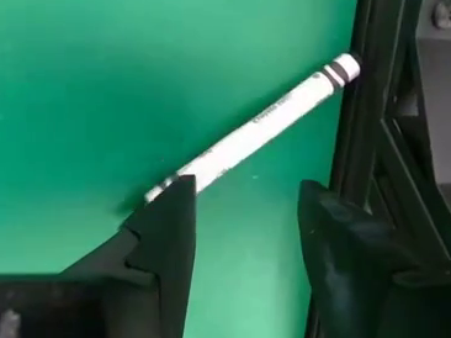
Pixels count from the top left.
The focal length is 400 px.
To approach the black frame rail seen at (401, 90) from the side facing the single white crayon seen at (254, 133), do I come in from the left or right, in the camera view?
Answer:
Left
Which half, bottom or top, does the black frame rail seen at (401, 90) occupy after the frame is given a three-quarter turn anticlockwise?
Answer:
Bottom
